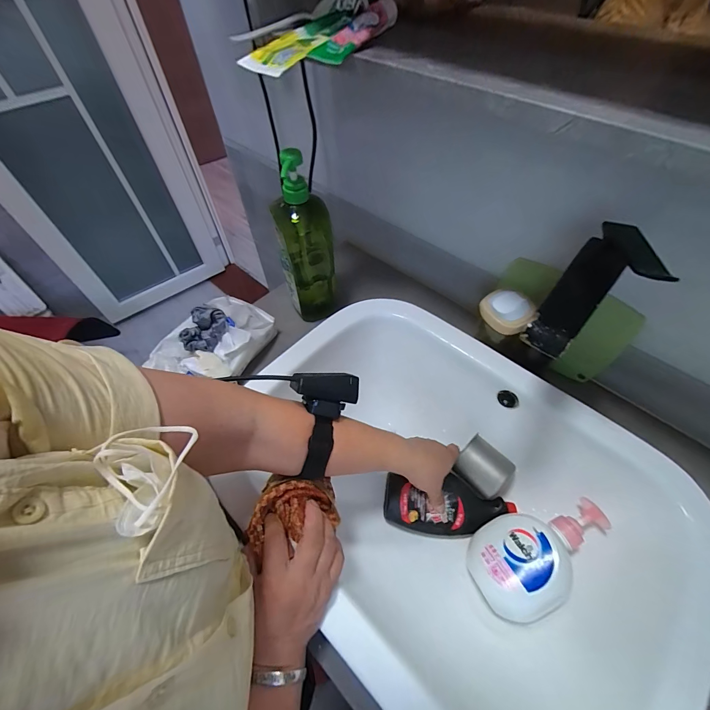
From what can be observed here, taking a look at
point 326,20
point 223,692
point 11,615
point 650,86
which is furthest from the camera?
point 326,20

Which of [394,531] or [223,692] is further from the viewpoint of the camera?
[394,531]

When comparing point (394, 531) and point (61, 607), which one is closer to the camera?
point (61, 607)

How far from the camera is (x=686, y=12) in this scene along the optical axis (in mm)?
561

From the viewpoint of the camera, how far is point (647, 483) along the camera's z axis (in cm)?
41.2

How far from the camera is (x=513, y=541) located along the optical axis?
0.413 meters

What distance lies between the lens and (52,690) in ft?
0.444

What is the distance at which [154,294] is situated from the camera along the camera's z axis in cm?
172.1

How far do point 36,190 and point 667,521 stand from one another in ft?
6.539

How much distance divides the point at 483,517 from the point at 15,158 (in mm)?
1787

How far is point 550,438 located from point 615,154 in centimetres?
35.2

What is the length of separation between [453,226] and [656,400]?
404mm

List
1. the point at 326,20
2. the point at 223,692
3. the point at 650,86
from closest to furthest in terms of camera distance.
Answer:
the point at 223,692
the point at 650,86
the point at 326,20

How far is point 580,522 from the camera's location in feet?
1.401

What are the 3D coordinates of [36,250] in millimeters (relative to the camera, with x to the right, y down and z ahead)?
(-1304, -428, 1383)

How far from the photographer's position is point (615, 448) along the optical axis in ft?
1.431

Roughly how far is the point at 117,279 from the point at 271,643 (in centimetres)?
183.4

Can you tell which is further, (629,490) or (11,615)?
(629,490)

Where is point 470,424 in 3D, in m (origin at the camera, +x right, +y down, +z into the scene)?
(0.183, 0.111, 0.535)

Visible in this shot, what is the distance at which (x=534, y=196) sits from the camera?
0.445 m

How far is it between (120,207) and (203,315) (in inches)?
53.58

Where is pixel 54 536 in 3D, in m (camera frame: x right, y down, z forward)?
(-0.135, 0.081, 0.152)

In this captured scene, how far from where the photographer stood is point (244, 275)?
1.895 metres
